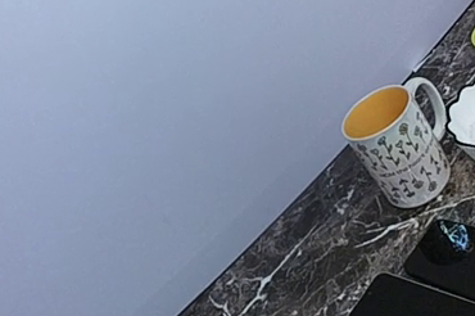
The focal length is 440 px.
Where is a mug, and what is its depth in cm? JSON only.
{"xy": [387, 130], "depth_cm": 42.1}
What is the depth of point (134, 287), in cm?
62.1
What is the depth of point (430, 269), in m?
0.391
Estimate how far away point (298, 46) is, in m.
0.665
